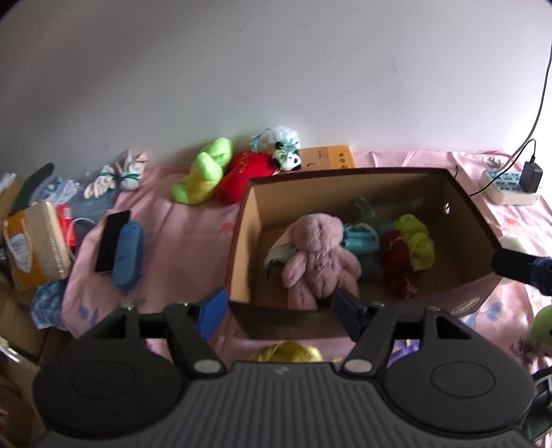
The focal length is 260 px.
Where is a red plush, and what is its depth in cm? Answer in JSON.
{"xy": [248, 165], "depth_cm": 52.1}
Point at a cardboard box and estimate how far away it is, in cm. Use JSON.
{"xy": [464, 288], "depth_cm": 20.4}
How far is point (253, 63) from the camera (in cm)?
47.7
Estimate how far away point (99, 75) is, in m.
0.458
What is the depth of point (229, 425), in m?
0.040
